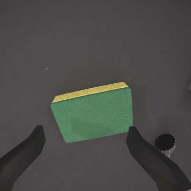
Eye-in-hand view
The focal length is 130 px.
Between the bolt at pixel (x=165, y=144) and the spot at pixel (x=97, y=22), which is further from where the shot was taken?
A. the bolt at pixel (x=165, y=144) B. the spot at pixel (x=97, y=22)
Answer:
A
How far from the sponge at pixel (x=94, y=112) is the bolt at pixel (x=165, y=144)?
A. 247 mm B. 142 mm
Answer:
B
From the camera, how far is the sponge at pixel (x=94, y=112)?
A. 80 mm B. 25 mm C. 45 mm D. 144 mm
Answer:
D
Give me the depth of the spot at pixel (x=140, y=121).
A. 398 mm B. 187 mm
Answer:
B
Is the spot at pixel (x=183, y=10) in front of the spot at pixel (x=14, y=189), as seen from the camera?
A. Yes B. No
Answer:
A
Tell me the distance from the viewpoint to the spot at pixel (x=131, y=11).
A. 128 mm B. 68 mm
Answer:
A
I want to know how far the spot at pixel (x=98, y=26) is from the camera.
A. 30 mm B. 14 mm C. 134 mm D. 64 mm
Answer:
C
